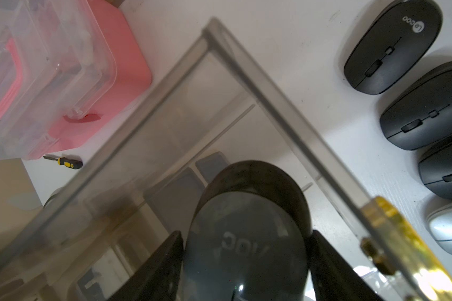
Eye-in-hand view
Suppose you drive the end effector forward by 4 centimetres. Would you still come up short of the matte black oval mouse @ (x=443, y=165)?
yes
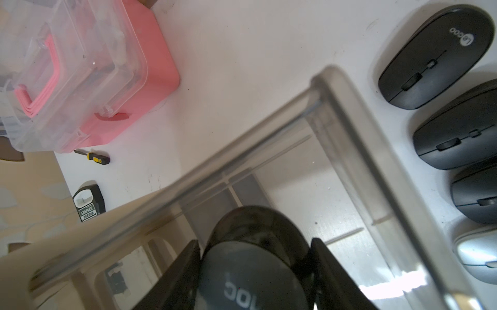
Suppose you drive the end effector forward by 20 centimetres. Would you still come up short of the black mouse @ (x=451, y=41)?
no
